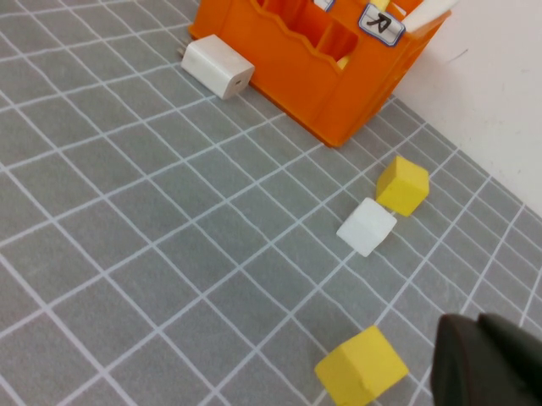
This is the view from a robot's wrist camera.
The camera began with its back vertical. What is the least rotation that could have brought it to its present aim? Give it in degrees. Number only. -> 40
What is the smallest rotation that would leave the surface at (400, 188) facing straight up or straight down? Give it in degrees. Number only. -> 90
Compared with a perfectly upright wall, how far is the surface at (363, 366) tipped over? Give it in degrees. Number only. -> 87
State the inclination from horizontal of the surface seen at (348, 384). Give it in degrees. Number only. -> 89
